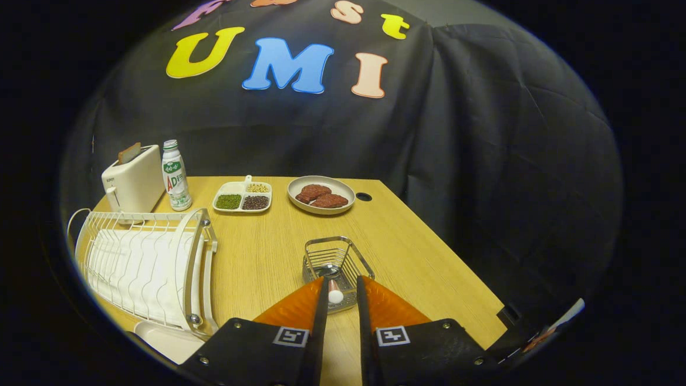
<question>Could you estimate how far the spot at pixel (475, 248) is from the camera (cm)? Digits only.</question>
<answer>70.1</answer>
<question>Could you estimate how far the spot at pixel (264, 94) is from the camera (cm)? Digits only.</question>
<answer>61.3</answer>
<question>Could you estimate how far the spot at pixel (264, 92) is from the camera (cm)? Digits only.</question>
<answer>61.1</answer>
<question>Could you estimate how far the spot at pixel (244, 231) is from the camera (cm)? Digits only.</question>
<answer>36.1</answer>
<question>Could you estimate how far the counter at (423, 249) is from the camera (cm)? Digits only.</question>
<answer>39.5</answer>
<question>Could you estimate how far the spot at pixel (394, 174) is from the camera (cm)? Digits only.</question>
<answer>100.5</answer>
